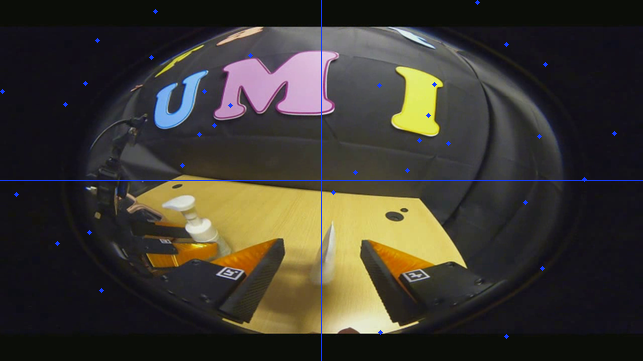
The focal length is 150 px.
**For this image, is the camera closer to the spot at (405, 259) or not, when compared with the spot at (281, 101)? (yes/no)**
yes

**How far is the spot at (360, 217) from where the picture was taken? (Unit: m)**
about 0.412 m

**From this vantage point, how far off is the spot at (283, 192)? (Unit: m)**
about 0.511 m

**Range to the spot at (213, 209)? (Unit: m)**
about 0.384 m

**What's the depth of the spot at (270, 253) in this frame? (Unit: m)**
about 0.112 m

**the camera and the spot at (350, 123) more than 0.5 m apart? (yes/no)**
no

